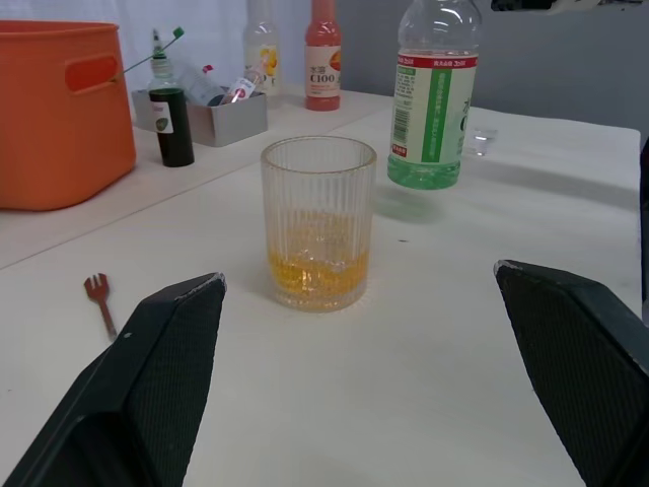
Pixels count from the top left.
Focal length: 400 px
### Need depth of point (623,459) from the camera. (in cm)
About 6.1cm

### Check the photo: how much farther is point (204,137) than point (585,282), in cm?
About 45.6cm

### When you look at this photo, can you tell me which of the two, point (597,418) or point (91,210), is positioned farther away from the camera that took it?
Point (91,210)

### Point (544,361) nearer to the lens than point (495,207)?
Yes

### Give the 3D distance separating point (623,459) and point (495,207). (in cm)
About 35.0cm

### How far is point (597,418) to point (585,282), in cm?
About 2.5cm

